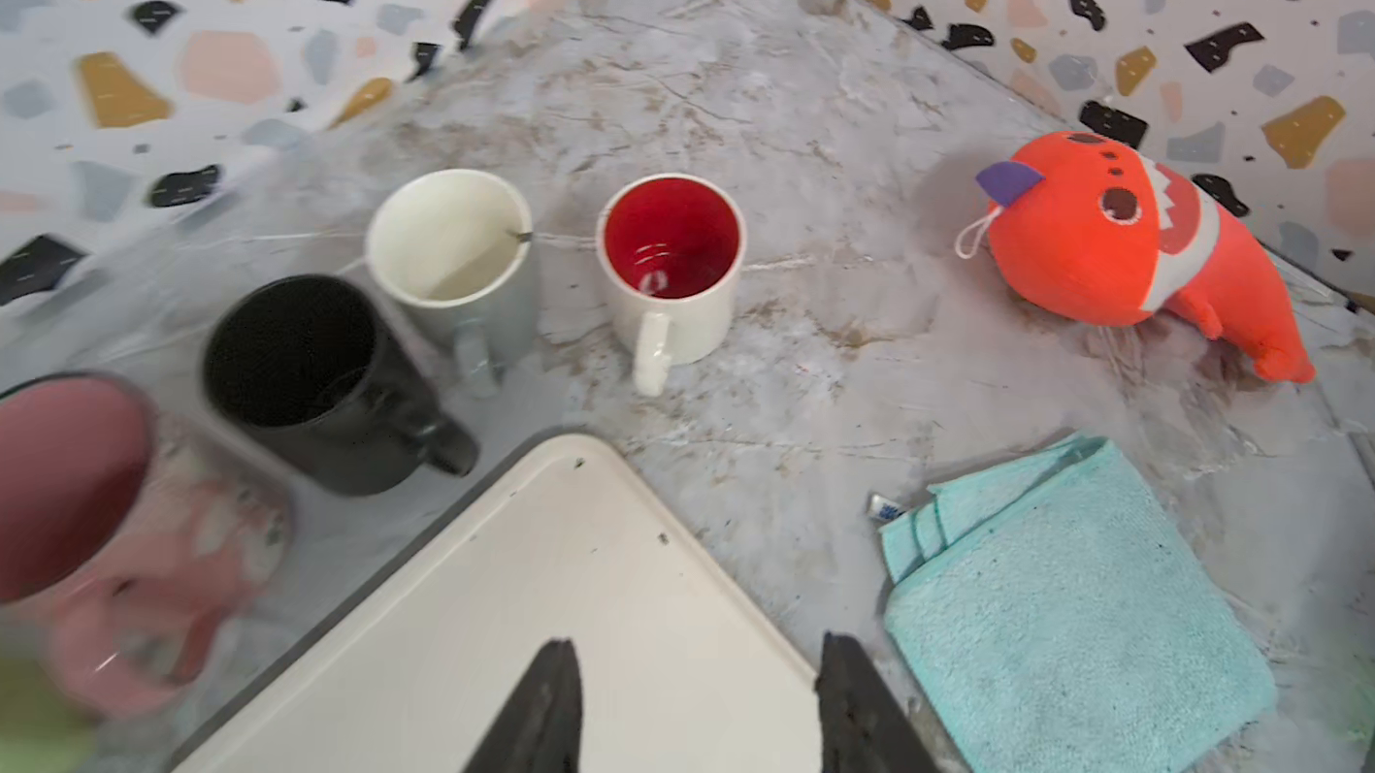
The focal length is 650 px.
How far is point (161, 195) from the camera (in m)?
0.461
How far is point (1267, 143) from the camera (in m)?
0.513
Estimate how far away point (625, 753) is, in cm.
31.8
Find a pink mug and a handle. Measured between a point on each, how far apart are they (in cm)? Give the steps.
Pink mug: at (74, 527), depth: about 29.9 cm
Handle: at (650, 344), depth: about 35.5 cm
Difference across the image: about 26.9 cm
Depth difference = 35.5 - 29.9 = 5.6 cm
Distance = sqrt(difference across the image^2 + depth difference^2) = sqrt(26.9^2 + 5.6^2) = 27.5 cm
